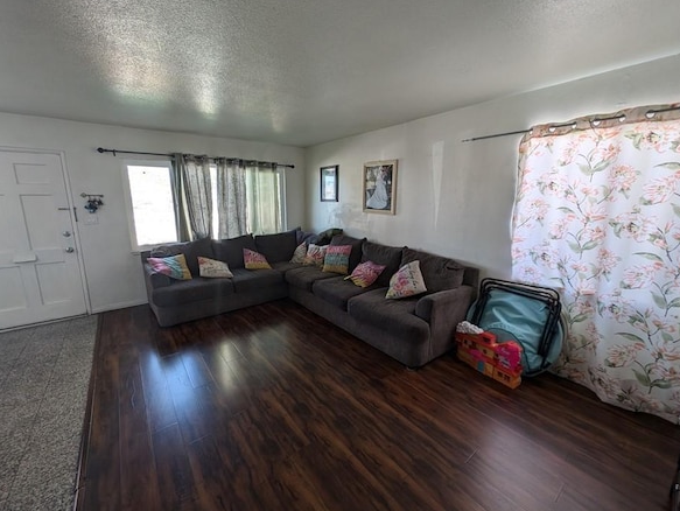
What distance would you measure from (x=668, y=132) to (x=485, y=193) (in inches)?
45.5

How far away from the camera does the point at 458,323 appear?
2.71m

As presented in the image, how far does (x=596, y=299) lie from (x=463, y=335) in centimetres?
99

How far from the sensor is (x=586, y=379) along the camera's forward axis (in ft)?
7.52

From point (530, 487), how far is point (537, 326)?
1.29m

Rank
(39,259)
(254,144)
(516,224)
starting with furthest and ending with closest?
1. (254,144)
2. (39,259)
3. (516,224)

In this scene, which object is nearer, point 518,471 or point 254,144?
point 518,471

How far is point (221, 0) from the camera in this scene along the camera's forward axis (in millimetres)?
1210

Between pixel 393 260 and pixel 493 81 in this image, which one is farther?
pixel 393 260

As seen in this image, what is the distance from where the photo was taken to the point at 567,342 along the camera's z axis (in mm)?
2356

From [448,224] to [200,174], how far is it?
11.2 feet

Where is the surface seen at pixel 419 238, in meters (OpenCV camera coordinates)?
(0.94, -0.21, 3.41)

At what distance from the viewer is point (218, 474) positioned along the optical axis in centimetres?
154

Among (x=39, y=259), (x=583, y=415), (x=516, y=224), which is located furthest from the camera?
(x=39, y=259)

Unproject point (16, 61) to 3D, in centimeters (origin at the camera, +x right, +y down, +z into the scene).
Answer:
(-207, -124, 173)

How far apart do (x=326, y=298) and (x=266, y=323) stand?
77cm

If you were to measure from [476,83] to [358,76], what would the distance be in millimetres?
940

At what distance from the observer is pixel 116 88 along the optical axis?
2193mm

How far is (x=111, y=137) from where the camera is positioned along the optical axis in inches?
133

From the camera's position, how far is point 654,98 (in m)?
1.85

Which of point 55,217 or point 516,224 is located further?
point 55,217

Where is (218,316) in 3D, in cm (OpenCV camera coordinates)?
(-152, 76, 351)

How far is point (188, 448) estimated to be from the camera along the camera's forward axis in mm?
1690
